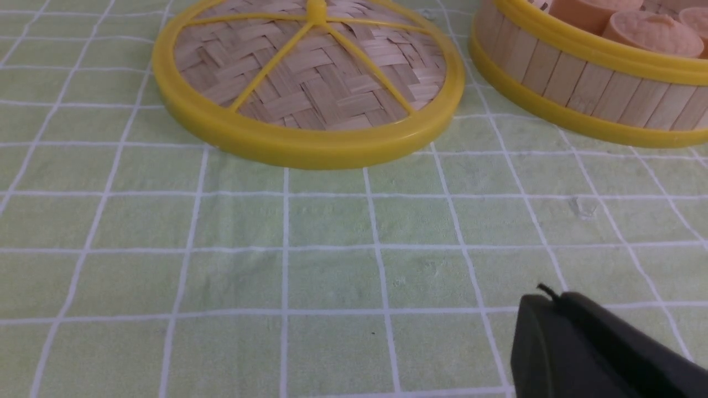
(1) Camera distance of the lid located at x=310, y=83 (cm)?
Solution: 31.6 centimetres
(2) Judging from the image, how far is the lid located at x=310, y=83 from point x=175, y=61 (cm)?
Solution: 9.2 centimetres
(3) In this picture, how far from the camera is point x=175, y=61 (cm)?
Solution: 32.8 centimetres
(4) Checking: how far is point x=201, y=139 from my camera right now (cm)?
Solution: 30.6 centimetres
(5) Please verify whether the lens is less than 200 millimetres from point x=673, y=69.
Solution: no
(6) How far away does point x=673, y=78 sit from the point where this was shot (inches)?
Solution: 12.4 inches
